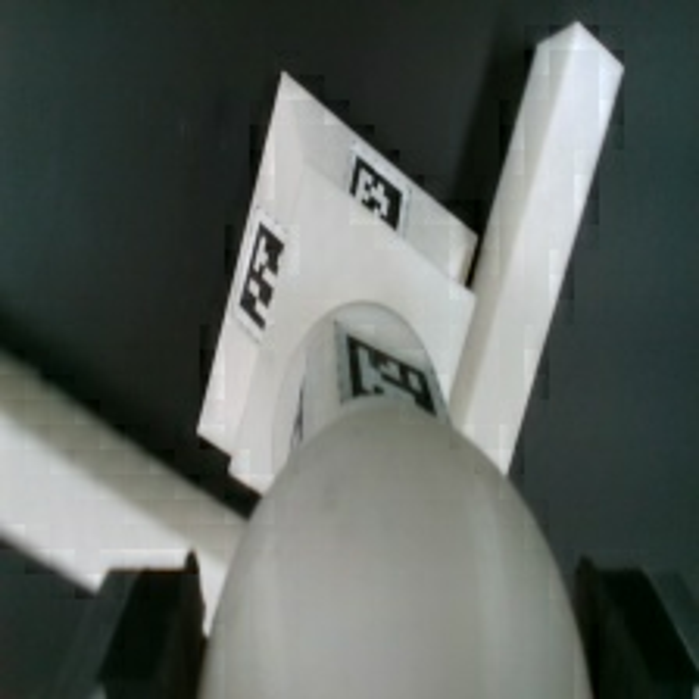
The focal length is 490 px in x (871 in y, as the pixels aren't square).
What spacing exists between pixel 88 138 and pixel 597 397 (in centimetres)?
22.1

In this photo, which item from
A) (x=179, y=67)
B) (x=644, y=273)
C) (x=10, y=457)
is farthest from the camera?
(x=644, y=273)

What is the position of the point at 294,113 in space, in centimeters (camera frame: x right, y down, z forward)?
(-2.3, -4.9, 18.7)

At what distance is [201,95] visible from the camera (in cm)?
19.1

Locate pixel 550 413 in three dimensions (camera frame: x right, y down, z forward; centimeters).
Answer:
(8.8, 1.8, 22.1)

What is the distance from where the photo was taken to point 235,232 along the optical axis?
198 millimetres

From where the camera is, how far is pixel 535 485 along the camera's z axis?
22.3 centimetres

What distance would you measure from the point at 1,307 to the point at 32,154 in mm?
36

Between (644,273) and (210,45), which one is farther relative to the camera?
(644,273)

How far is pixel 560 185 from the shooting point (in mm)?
179

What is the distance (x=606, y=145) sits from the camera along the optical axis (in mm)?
212

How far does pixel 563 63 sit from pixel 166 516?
0.168m

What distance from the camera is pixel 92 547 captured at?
0.173 m

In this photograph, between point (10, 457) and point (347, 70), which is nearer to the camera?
point (10, 457)

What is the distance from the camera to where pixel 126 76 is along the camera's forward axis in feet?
0.616

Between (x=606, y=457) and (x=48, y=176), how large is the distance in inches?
9.59

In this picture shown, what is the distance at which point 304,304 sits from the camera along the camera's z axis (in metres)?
0.171

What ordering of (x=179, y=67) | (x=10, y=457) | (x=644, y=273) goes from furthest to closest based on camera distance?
(x=644, y=273) > (x=179, y=67) > (x=10, y=457)

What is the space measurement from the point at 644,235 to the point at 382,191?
11.9 centimetres

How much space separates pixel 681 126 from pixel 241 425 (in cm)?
19.9

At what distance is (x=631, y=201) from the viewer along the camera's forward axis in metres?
0.216

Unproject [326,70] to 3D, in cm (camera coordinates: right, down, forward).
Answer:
(-1.1, -6.1, 19.6)

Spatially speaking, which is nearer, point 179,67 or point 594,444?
point 179,67
